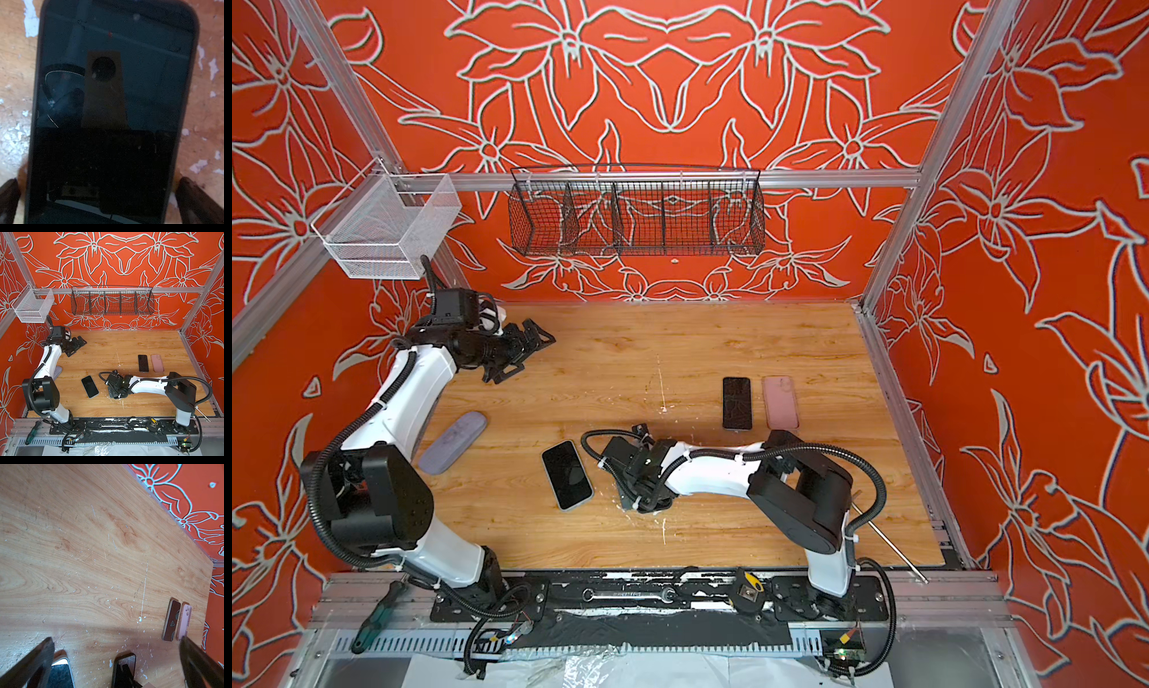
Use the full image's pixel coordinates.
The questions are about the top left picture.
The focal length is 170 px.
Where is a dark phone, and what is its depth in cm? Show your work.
Position in the image: (111, 100)
Endpoints: (32, 114), (181, 128)
Apparent size = sqrt((181 - 32)^2 + (128 - 114)^2) = 150 px
Real size ≈ 7.9 cm
Distance from the camera = focal length * real size / apparent size = 170 * 7.9 / 150 = 9.0 cm
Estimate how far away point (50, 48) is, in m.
0.09
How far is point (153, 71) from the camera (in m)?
0.09
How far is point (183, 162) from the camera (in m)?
0.10
